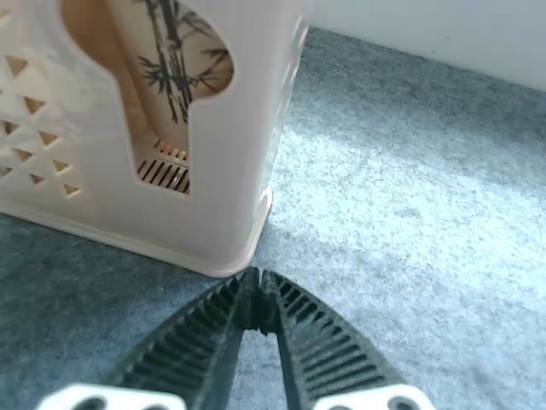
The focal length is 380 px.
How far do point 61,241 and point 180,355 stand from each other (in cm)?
13.5

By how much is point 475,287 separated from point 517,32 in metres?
0.264

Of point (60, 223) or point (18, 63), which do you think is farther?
point (60, 223)

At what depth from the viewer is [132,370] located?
79mm

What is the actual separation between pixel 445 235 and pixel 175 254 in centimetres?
16.0

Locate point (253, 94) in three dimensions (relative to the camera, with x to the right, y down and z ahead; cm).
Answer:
(-0.8, -3.2, 11.0)

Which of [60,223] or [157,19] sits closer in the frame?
[157,19]

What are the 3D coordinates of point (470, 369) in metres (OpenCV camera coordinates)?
(0.090, 0.078, 0.185)

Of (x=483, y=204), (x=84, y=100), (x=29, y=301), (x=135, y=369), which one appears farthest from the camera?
(x=483, y=204)

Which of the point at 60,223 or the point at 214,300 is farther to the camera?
the point at 60,223

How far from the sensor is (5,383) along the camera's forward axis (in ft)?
0.484

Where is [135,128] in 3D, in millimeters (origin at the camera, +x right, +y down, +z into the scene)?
(-52, -27, 137)

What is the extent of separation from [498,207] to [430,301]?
0.329 ft

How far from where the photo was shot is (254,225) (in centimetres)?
20.1

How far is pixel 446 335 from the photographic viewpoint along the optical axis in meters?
0.194

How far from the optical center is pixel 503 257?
23.3 centimetres

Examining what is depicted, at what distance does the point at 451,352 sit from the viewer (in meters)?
0.189

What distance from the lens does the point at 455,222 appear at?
24.5 centimetres

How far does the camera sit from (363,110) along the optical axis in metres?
0.304

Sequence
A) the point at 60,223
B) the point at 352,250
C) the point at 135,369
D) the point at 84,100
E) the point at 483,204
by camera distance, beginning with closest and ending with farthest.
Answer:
the point at 135,369 → the point at 84,100 → the point at 60,223 → the point at 352,250 → the point at 483,204

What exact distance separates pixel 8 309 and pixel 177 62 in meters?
0.134

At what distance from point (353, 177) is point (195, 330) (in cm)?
18.0

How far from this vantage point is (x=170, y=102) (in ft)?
0.405
